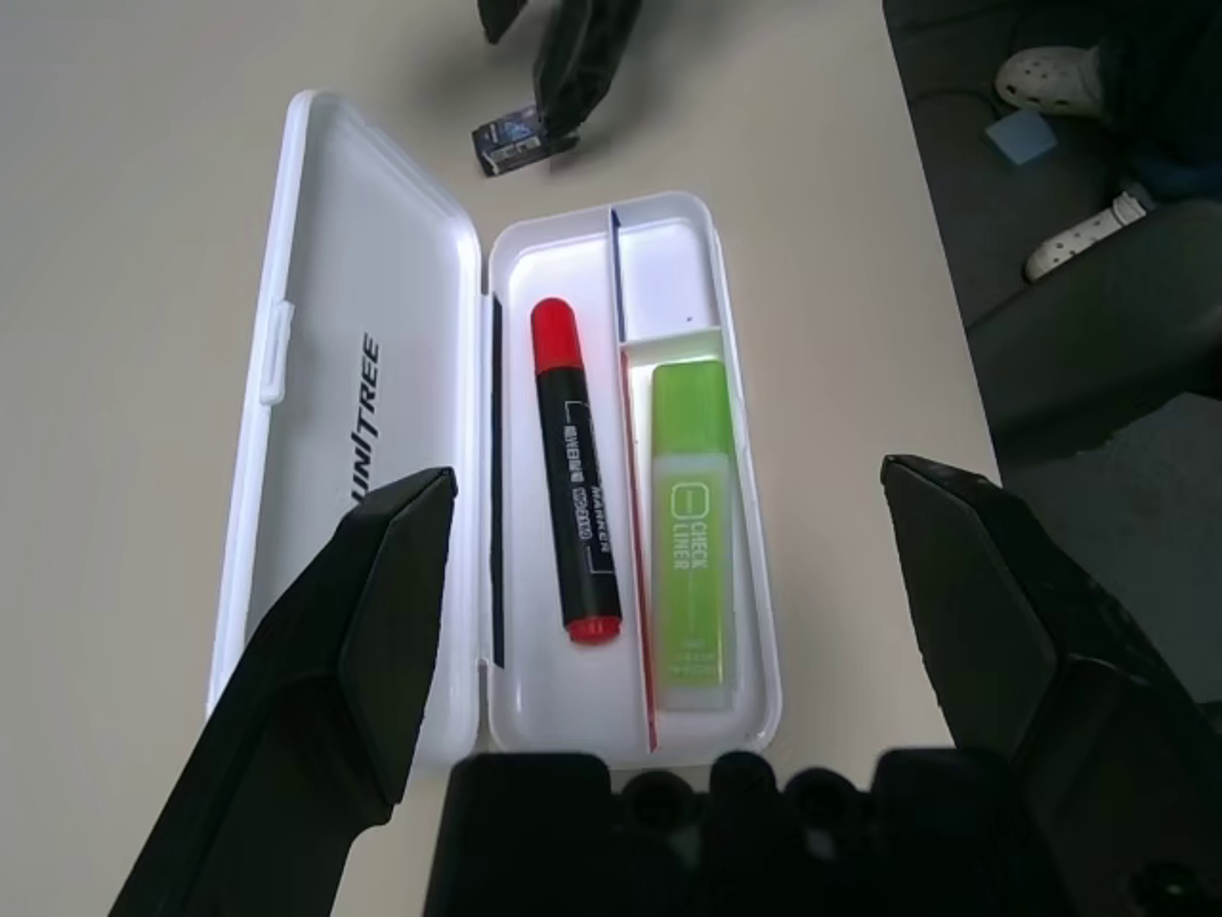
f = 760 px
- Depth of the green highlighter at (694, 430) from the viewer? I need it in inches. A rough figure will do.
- approximately 10 in
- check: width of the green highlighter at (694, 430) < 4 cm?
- yes
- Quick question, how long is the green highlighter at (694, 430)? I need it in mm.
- approximately 110 mm
